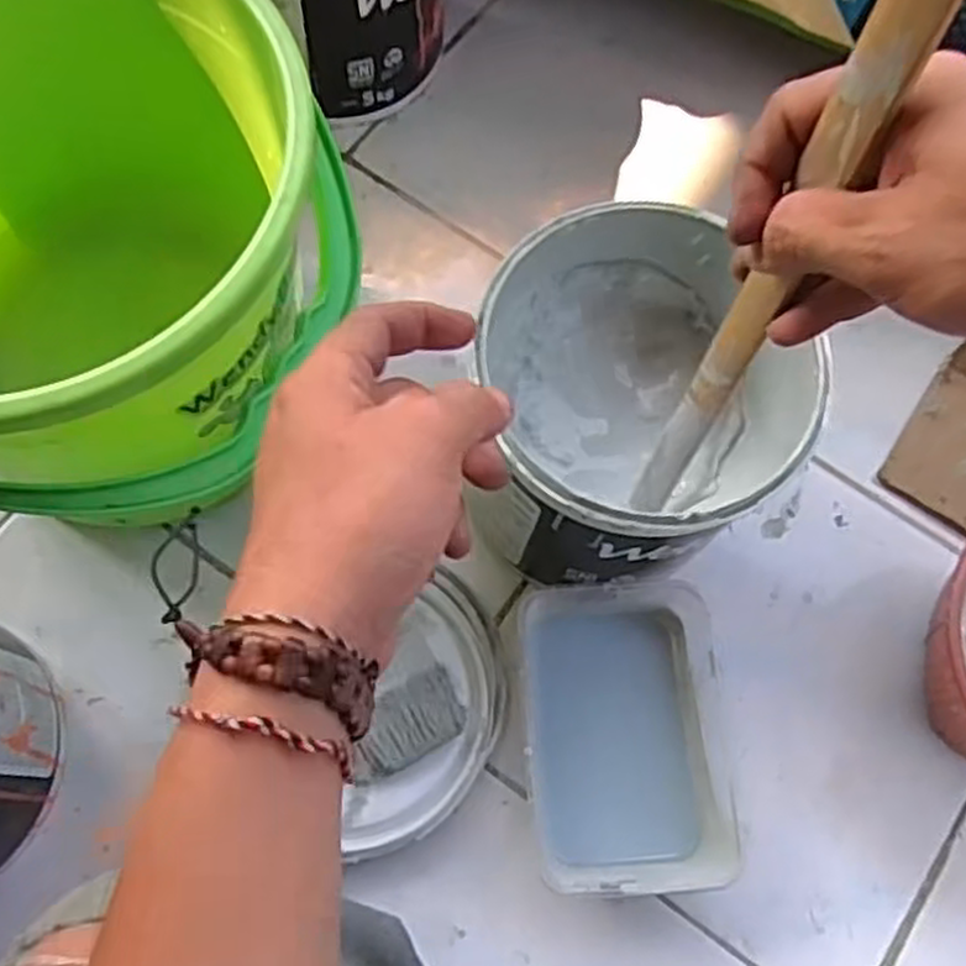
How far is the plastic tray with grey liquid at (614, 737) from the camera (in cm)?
55.4
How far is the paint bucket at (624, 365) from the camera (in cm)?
53.7
